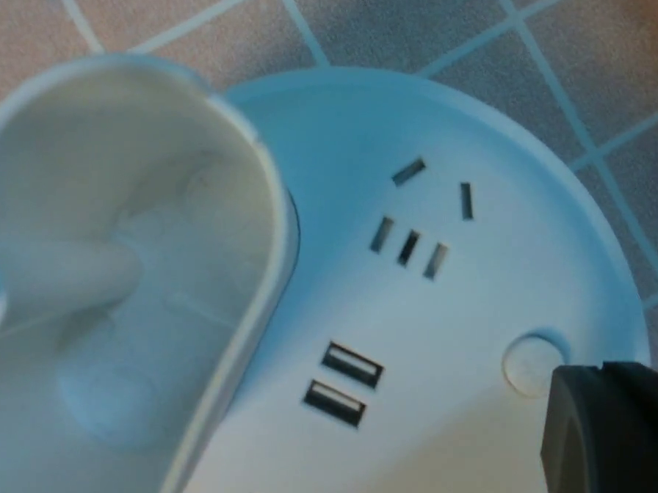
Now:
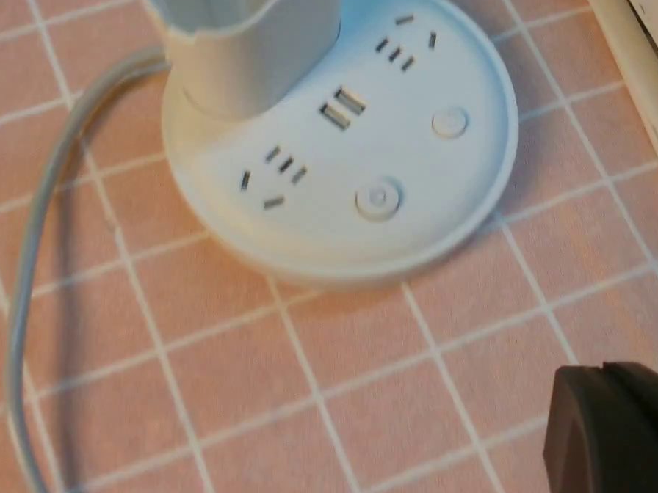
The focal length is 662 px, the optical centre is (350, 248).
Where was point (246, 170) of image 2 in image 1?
out of view
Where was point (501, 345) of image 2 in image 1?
out of view
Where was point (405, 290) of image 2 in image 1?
out of view
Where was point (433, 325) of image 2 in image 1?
out of view
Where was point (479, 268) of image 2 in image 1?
out of view
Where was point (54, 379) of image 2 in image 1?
out of view
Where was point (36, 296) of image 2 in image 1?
out of view
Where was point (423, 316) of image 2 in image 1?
out of view
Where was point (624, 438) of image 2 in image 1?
on the gripper
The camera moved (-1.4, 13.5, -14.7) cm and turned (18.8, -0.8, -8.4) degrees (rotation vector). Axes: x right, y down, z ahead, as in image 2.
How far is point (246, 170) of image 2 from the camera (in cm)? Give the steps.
Same point in image 1: out of view, so can't triangulate
Depth by eye ≈ 23.1 cm
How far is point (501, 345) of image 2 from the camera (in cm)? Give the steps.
Same point in image 1: out of view, so can't triangulate
Depth by eye ≈ 25.0 cm
